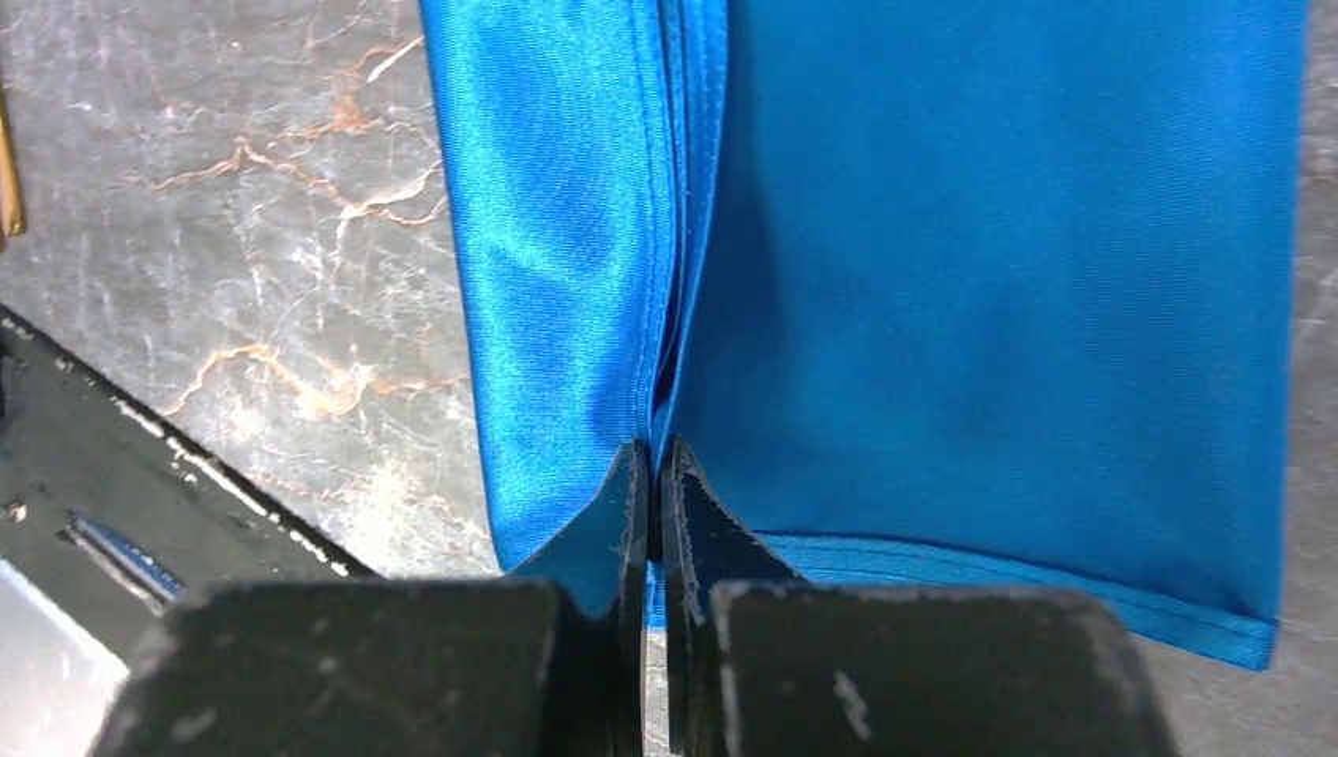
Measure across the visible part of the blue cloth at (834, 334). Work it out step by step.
True span ≈ 17.2 cm
Edge pixels: (470, 334), (1286, 334)
Span in the image = 1286 - 470 = 816 px
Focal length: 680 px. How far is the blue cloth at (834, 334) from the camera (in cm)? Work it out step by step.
Distance = focal length * true span / span in the image = 680 * 17.2 / 816 = 14.3 cm
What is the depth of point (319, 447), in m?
0.23
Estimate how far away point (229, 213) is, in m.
0.22
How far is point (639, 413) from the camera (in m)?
0.16
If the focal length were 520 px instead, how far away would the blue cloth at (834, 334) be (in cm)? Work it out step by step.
Distance = focal length * true span / span in the image = 520 * 17.2 / 816 = 11.0 cm
